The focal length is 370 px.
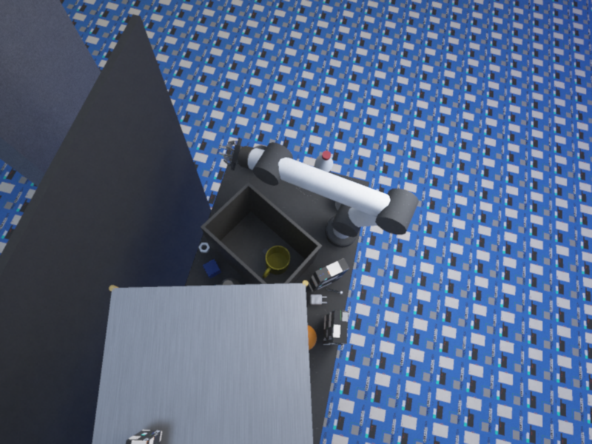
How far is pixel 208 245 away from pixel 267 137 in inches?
55.32

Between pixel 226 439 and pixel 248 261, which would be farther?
pixel 248 261

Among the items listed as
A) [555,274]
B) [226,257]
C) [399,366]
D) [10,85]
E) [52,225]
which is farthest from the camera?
[555,274]

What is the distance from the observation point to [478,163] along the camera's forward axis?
8.421ft

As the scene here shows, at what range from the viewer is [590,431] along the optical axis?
2031mm

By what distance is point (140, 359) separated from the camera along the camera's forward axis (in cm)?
56.3

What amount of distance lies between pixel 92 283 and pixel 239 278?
1.434 feet

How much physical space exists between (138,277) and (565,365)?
238.6 cm

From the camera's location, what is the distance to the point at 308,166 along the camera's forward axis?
1.07 metres

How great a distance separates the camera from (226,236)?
4.234 ft

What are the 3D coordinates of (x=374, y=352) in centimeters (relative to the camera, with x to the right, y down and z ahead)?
(44.3, 74.1, 207.7)

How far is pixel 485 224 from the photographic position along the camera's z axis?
240.9cm

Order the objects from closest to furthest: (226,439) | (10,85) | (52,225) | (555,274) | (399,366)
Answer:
(226,439) → (52,225) → (10,85) → (399,366) → (555,274)

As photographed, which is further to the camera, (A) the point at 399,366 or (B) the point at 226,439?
(A) the point at 399,366

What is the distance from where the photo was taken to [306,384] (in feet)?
1.87

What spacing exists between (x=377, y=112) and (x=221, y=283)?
6.582 ft

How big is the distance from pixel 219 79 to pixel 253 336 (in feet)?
7.92

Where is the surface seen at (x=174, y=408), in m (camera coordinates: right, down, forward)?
(-0.181, 0.277, 0.545)

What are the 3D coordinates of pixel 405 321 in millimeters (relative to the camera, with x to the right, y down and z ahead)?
(642, 585, 2151)

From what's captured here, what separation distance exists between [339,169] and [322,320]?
142.4 centimetres

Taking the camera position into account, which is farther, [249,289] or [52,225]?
[52,225]

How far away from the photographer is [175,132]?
4.460 feet

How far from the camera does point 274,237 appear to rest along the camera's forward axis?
1.30 meters
